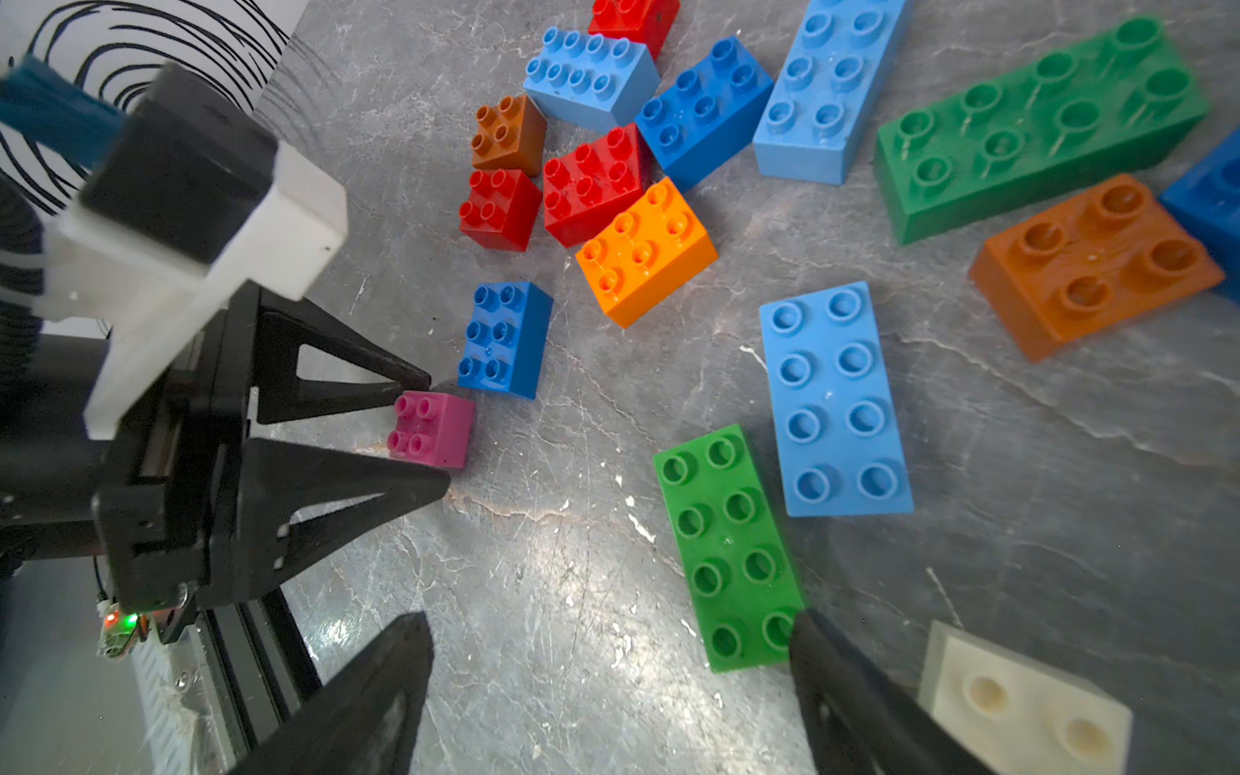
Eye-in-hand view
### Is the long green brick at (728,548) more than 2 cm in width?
Yes.

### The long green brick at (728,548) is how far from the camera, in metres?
That's 0.134 m.

